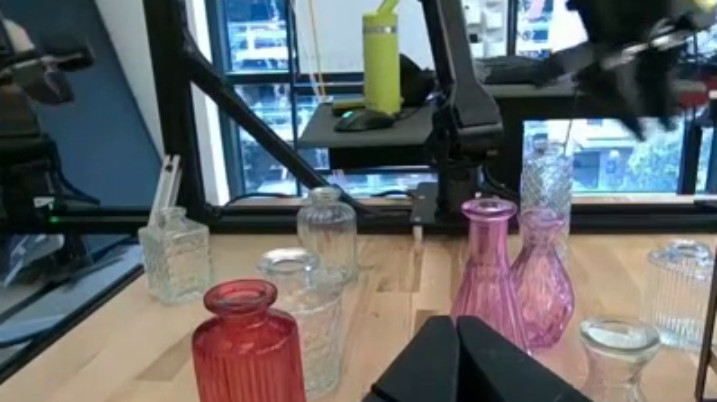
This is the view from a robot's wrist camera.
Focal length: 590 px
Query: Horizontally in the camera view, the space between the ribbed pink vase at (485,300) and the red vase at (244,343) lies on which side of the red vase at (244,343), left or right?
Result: right
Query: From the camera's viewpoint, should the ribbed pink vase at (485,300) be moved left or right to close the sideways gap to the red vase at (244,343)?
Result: left
